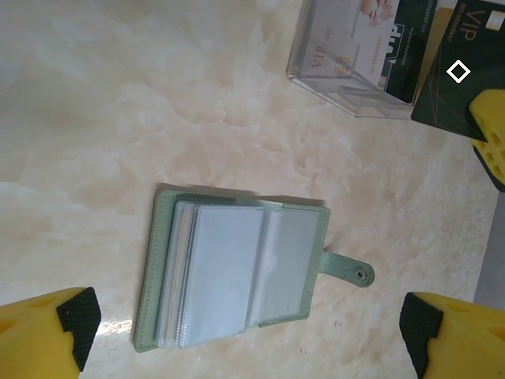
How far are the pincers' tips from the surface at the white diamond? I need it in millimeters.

214 mm

